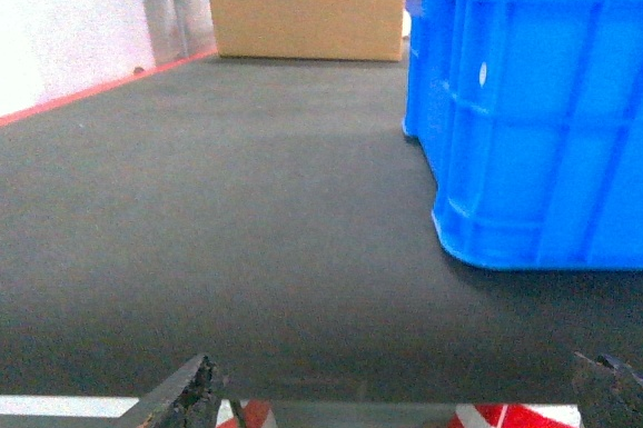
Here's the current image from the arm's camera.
Looking down the gripper's axis, the fingertips are behind the large blue crate by 14.6 cm.
Measured sideways from the fingers, the position of the large blue crate is 8.3 cm to the right.
